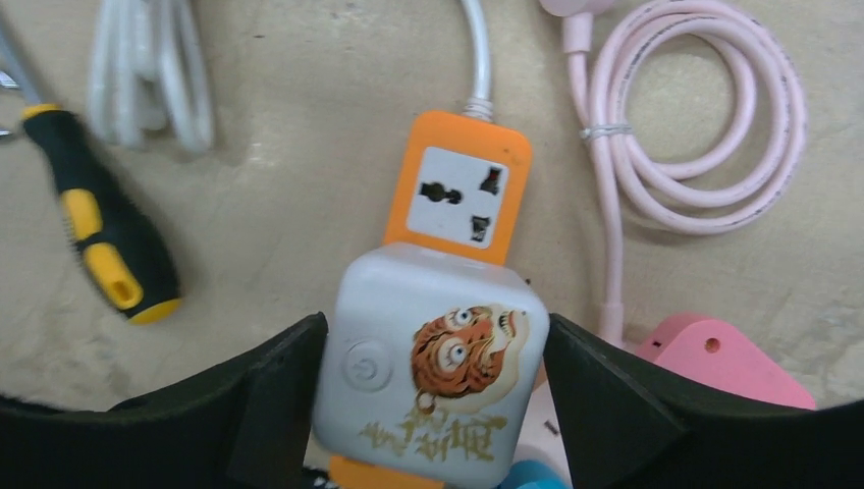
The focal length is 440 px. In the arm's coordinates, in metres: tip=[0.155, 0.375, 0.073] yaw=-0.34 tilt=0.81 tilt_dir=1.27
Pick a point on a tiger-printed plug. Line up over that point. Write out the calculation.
Tiger-printed plug: pixel (436, 340)
Spot straight below the gripper: (434, 329)
Error right in the image ≈ 0.002 m
Error up in the image ≈ 0.004 m
Image right, in the arm's axes = (cos(yaw), sin(yaw)) = (cos(-0.34), sin(-0.34)) = (0.943, -0.333)
Image up, in the arm's axes = (-sin(yaw), cos(yaw)) = (0.333, 0.943)
Move = error right × image right + error up × image up = 0.002 × (0.943, -0.333) + 0.004 × (0.333, 0.943) = (0.003, 0.003) m
Goal = tip + move = (0.155, 0.375) + (0.003, 0.003) = (0.158, 0.378) m
Distance to move = √(0.003² + 0.003²) = 0.004 m
Already lined up (within 0.02 m)? 0.004 < 0.02, so yes
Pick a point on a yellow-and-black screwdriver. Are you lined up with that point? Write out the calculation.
Yellow-and-black screwdriver: pixel (118, 245)
Spot straight below the gripper: (434, 329)
Error right in the image ≈ -0.130 m
Error up in the image ≈ 0.028 m
Image right, in the arm's axes = (cos(yaw), sin(yaw)) = (cos(-0.34), sin(-0.34)) = (0.943, -0.333)
Image up, in the arm's axes = (-sin(yaw), cos(yaw)) = (0.333, 0.943)
Move = error right × image right + error up × image up = -0.130 × (0.943, -0.333) + 0.028 × (0.333, 0.943) = (-0.113, 0.070) m
Goal = tip + move = (0.155, 0.375) + (-0.113, 0.070) = (0.042, 0.445) m
Distance to move = √((-0.113)² + 0.070²) = 0.133 m
Lined up (within 0.02 m)? 0.133 ≥ 0.02, so no
